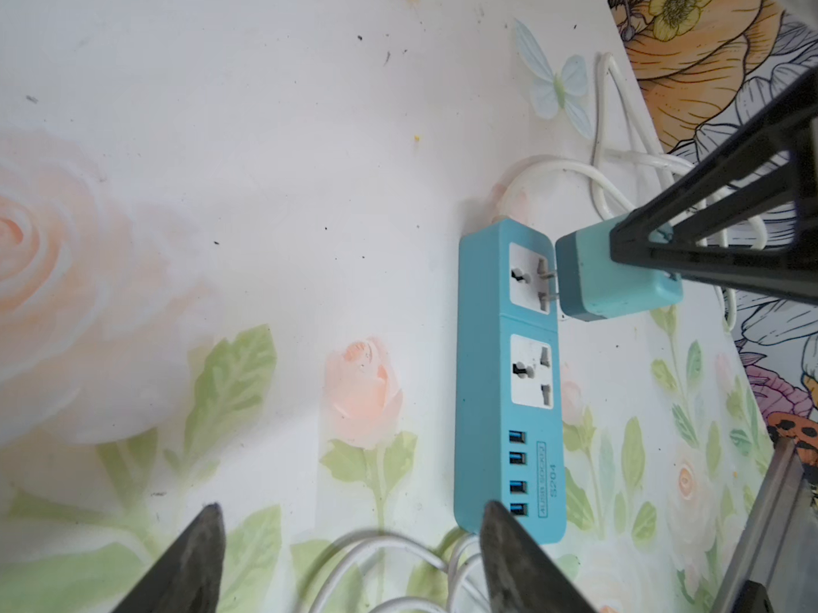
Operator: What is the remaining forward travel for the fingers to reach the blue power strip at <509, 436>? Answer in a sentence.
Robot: In the pointing direction, the distance still to close between the jaws and the blue power strip at <509, 436> is 85 mm.
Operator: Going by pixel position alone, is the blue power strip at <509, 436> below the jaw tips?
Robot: No.
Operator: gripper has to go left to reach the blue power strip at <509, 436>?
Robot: no
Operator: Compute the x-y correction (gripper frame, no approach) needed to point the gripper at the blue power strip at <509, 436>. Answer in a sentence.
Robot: The sideways and vertical offset from the gripper's axis to the blue power strip at <509, 436> is 77 mm to the right and 54 mm down.
